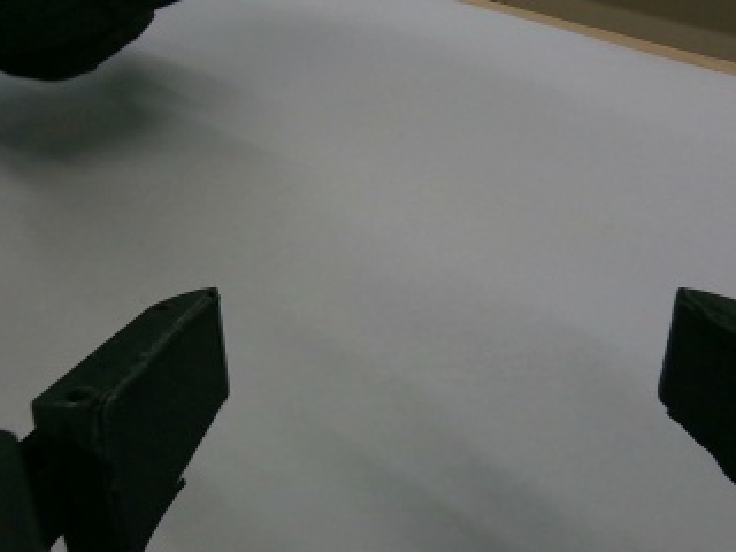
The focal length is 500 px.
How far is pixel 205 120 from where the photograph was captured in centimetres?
25.9

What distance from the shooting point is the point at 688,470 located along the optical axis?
5.15 inches

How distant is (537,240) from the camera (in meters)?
0.199

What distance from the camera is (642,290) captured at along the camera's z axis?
7.06 inches

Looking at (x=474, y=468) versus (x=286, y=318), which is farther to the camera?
(x=286, y=318)

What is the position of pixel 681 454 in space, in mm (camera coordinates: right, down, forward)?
(88, 50, 134)

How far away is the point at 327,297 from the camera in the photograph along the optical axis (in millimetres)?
175

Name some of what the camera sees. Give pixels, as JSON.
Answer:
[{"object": "cloth", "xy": [26, 35]}]

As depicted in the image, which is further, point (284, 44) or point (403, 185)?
point (284, 44)

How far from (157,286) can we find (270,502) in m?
0.088

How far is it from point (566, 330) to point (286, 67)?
0.773 ft

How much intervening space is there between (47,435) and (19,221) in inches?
6.81

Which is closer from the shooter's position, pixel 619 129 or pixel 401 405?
pixel 401 405

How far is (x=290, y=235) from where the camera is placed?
0.197 m

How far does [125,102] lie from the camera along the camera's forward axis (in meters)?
0.271

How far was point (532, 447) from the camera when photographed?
13.6 centimetres

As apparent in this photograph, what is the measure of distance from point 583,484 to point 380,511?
0.054 meters

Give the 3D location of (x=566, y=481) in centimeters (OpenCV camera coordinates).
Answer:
(5.3, 5.5, 12.9)
